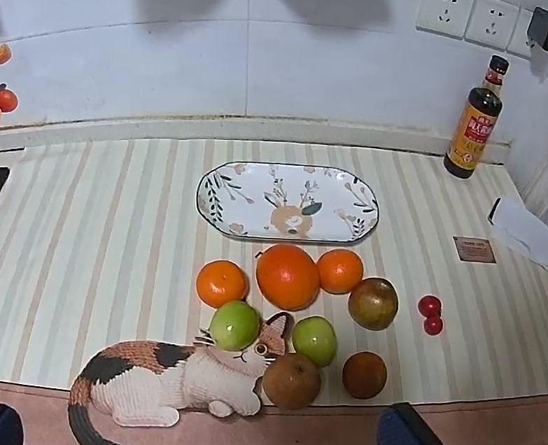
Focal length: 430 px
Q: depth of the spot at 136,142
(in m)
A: 0.754 meters.
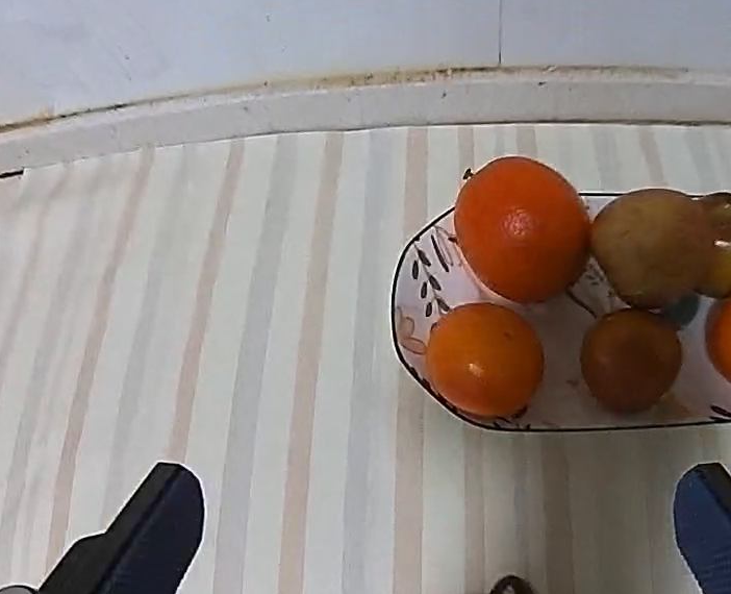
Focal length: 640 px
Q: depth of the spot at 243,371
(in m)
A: 0.399 meters.
